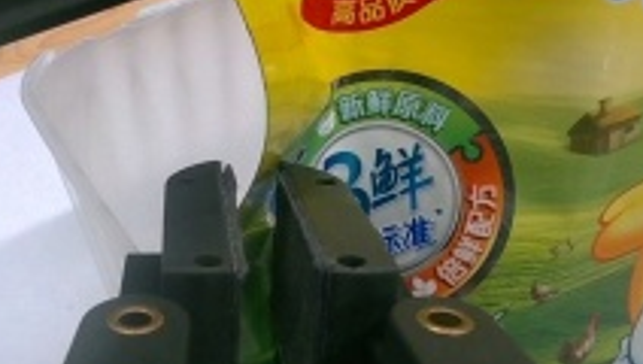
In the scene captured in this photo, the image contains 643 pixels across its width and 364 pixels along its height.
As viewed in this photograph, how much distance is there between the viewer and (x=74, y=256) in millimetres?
233

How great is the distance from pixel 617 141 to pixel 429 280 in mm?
41

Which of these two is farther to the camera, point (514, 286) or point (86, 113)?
point (86, 113)

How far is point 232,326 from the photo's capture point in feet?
0.265

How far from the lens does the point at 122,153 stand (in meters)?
0.192

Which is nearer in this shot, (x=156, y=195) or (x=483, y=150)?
(x=483, y=150)

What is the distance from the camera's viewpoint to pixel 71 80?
0.171 m

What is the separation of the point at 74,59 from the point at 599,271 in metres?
0.132

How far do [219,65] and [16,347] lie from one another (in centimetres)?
11.3

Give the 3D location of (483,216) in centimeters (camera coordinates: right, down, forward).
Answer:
(2.7, 0.6, 12.0)

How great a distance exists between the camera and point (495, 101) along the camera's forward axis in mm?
114

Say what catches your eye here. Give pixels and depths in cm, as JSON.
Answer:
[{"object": "pouch", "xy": [535, 104], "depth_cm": 11.4}, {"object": "container wall", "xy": [141, 116], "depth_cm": 19.2}]

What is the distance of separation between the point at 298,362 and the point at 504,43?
0.197ft

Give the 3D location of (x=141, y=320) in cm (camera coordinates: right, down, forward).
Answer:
(-2.1, 1.6, 7.3)

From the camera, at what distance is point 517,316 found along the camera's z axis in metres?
0.129

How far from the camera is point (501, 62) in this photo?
0.369ft

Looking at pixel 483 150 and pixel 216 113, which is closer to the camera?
pixel 483 150

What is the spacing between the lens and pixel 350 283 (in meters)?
0.080
